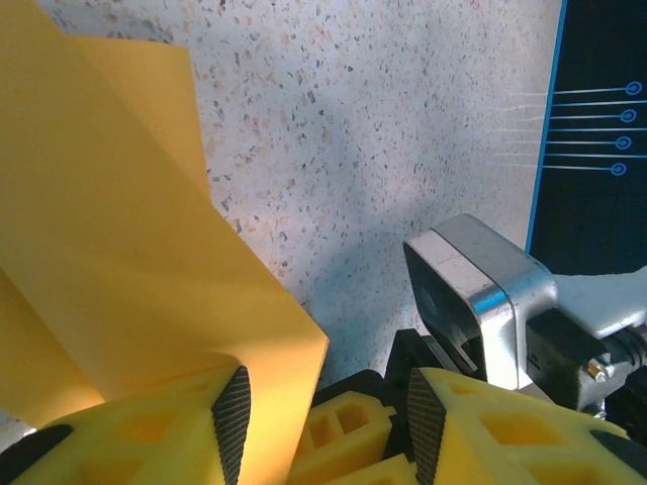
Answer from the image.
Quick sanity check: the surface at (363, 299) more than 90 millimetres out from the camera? Yep.
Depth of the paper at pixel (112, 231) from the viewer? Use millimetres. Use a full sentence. The camera sees the paper at pixel (112, 231) at a depth of 75 millimetres.
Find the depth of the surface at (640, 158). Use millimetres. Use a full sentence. The surface at (640, 158) has a depth from the camera of 546 millimetres.
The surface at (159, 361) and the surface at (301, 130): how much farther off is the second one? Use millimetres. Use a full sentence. Relative to the camera, the surface at (301, 130) is deeper than the surface at (159, 361) by 59 millimetres.
